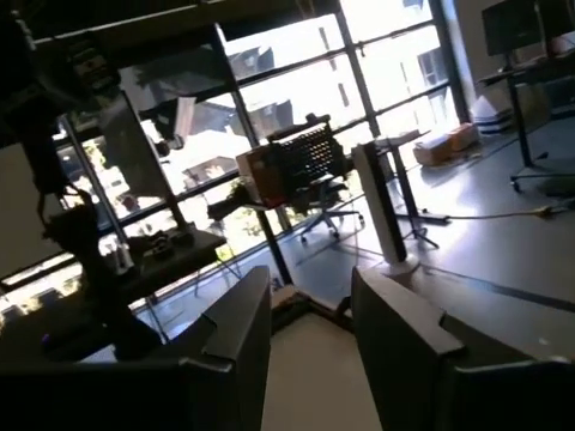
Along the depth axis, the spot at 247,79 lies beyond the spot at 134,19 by 74 cm.
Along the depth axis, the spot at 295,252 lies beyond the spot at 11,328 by 253 cm.
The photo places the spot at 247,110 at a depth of 413 cm.
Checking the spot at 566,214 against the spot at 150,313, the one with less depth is the spot at 566,214.
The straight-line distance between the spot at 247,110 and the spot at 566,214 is 298 cm.
